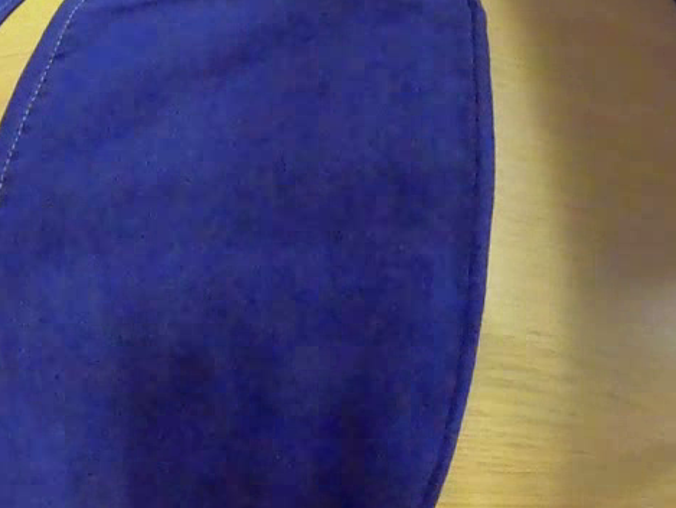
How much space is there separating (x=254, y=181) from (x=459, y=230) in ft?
0.217

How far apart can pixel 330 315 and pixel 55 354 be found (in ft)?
0.294

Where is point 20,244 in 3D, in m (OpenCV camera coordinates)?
(-0.108, -0.010, 0.132)

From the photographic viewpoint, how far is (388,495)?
0.392 feet

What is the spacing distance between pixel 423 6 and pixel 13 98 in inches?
6.82

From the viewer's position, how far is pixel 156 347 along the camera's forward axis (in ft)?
0.417

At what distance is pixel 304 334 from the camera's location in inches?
5.15

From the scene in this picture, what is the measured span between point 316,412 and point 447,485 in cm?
5.2

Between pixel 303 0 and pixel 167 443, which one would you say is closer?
pixel 167 443

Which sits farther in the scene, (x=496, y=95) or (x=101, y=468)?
(x=496, y=95)

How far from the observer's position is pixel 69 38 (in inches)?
6.25

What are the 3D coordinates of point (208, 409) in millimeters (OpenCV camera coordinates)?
(-38, 51, 124)

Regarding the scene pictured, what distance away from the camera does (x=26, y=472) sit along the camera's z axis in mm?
112

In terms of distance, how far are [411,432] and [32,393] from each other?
0.406 ft

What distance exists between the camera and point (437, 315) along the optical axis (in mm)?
136

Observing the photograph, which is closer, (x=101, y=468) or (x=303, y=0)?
(x=101, y=468)

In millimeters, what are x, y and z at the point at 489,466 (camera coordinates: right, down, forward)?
(51, 76, 129)

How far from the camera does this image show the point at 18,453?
0.373ft

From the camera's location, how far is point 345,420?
12.6 cm

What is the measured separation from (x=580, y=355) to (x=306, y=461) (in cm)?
10.1

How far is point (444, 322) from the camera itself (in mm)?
136
